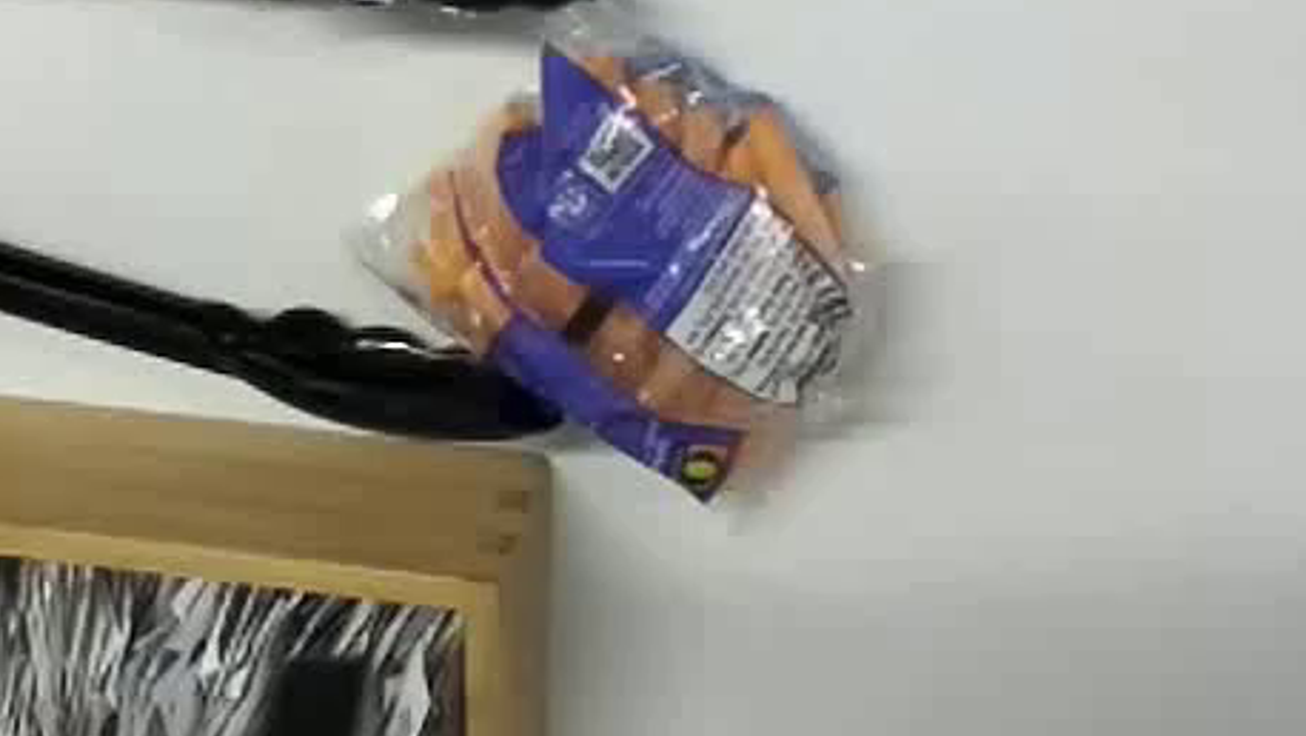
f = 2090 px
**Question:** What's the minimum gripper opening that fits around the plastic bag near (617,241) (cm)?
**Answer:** 9.2cm.

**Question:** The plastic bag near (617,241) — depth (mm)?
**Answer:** 436mm.

